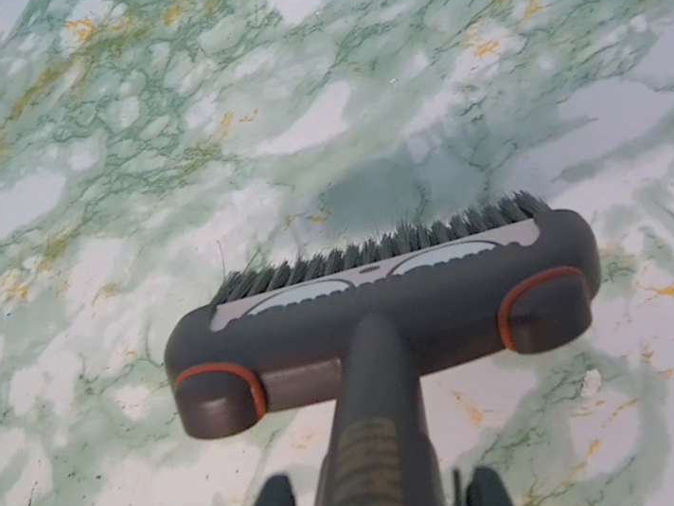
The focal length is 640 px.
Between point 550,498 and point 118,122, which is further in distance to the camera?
point 118,122

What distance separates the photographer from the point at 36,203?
44.6 cm

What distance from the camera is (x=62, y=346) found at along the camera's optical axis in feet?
1.327

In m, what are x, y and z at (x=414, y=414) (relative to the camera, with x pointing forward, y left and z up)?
(0.115, -0.014, -0.025)

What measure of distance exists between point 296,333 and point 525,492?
15.3 centimetres

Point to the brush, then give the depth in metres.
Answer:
(383,310), 0.163 metres

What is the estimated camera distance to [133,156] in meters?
0.413

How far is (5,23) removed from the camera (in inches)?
20.21

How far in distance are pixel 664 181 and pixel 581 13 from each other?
0.288 feet

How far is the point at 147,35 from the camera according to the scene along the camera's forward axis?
433 millimetres

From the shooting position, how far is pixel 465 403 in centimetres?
28.8

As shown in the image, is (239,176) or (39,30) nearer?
(239,176)

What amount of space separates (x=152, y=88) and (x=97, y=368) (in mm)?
166

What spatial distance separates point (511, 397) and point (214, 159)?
210 millimetres

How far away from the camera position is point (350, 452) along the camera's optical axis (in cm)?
10.1

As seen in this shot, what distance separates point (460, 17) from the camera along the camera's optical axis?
1.058ft

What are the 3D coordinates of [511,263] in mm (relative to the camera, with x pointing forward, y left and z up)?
(162, -45, -2)

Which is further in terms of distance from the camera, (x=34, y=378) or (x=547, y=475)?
(x=34, y=378)
